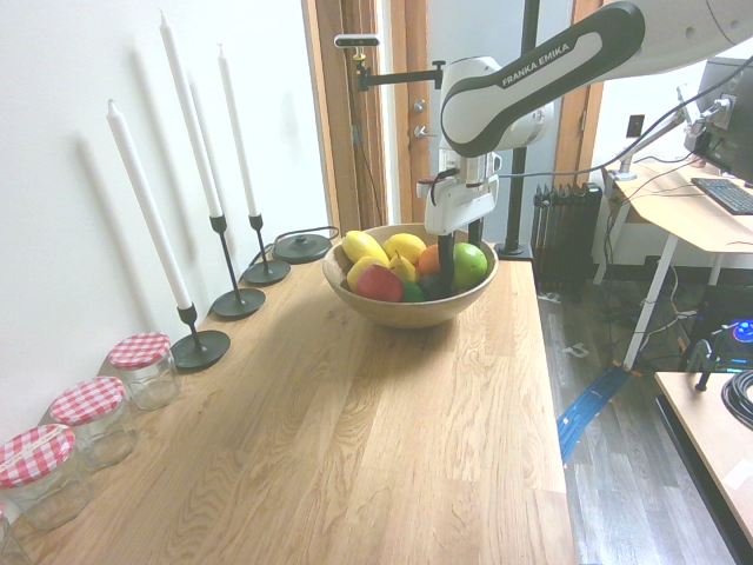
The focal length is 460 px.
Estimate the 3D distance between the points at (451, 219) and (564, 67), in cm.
27.4
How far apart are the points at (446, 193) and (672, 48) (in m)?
0.32
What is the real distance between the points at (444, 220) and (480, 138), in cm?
15.3
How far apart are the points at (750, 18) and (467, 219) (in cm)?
41.7
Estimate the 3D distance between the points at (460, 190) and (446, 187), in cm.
4.0
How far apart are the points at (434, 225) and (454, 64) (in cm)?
23.6
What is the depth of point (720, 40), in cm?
45.3
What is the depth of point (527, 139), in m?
0.65
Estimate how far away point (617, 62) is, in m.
0.48
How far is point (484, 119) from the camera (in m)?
0.57
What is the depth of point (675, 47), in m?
0.46
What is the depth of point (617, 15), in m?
0.46
